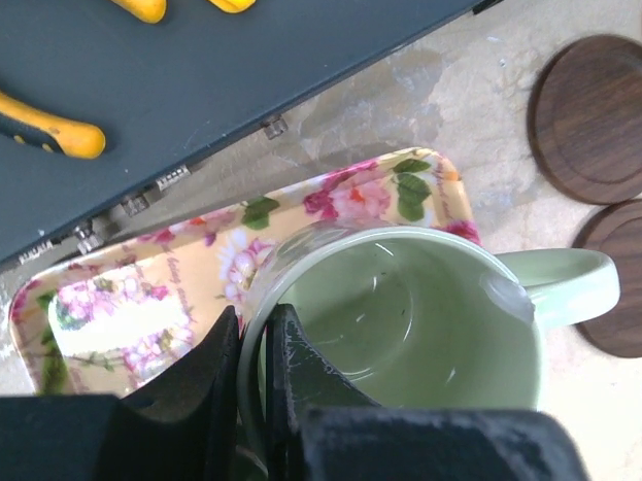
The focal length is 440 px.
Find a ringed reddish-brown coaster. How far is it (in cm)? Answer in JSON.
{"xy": [602, 109], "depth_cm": 23.4}
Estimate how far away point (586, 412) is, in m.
0.252
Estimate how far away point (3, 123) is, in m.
0.139
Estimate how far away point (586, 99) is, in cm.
23.2
